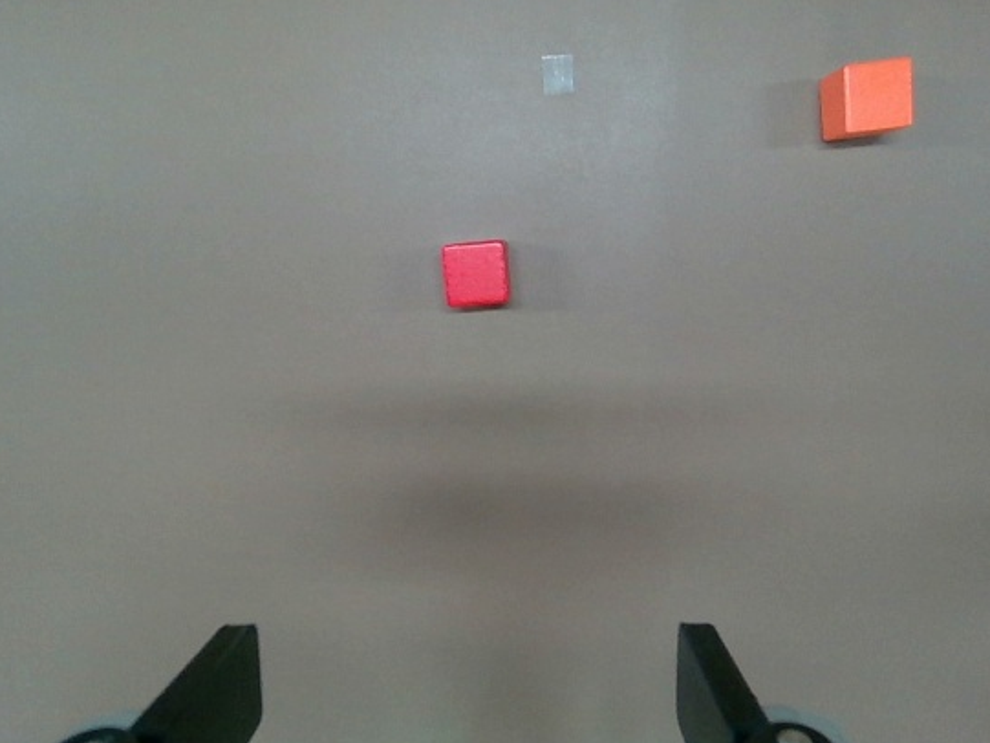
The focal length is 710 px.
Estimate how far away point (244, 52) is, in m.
0.58
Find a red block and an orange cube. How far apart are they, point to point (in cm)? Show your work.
Red block: pixel (474, 264), depth ≈ 56.2 cm
Orange cube: pixel (868, 99), depth ≈ 53.6 cm
Difference in the image plane ≈ 32.5 cm
Depth difference = 56.2 - 53.6 = 2.6 cm
Distance = sqrt(difference in the image plane^2 + depth difference^2) = sqrt(32.5^2 + 2.6^2) = 32.6 cm
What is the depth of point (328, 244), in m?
0.61
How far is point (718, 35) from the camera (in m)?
0.56
